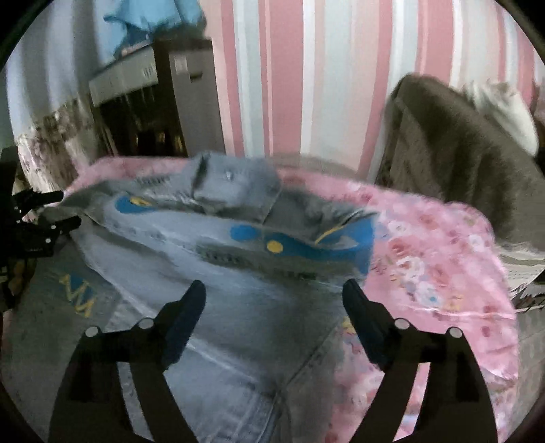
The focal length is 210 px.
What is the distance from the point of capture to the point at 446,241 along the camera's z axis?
217 mm

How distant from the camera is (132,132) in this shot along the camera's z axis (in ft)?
1.75

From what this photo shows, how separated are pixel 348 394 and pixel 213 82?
88.0cm

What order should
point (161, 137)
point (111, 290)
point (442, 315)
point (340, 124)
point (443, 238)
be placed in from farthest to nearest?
point (340, 124)
point (161, 137)
point (443, 238)
point (111, 290)
point (442, 315)

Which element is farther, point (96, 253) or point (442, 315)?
point (96, 253)

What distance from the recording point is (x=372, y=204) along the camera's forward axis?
10.92 inches

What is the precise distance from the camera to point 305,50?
49.8 centimetres

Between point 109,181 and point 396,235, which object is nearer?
point 396,235

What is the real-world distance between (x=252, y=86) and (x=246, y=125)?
0.17 meters

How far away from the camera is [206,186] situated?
29.8 centimetres

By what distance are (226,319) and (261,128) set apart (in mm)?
755

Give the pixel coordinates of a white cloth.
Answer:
[503,109]

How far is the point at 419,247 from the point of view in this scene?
0.22 meters

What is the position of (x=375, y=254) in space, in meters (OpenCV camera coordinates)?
(0.116, 0.034, 0.217)

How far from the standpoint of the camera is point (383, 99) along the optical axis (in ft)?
1.79

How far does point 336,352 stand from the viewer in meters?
0.14

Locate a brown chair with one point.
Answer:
[459,153]

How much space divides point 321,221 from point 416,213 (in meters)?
0.16

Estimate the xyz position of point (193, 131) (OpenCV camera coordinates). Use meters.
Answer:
(-0.258, -0.303, 0.597)
